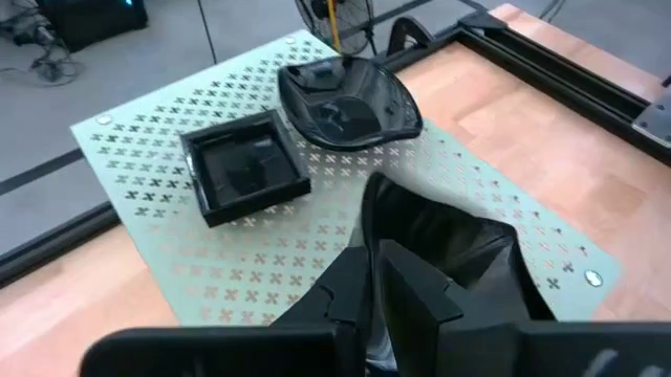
The distance between the lens and the point at column 258, row 96 is 27.4 cm.
The glossy black plate near column 451, row 251 and the point at column 207, row 273 are 13.9 cm apart.
In this image, the depth of the glossy black plate near column 451, row 251 is roughly 19.7 cm.
distance from the point at column 267, row 158 to the point at column 346, row 242 is roughly 7.2 cm
The point at column 13, row 150 has a depth from the camera of 145.4 cm.
The z-distance from the camera to the point at column 77, row 258 is 33.4 cm.
Between the point at column 88, row 59 and the point at column 77, row 258, the distance is 198.4 cm.
The range from the camera to the point at column 267, row 158 is 21.5 cm.
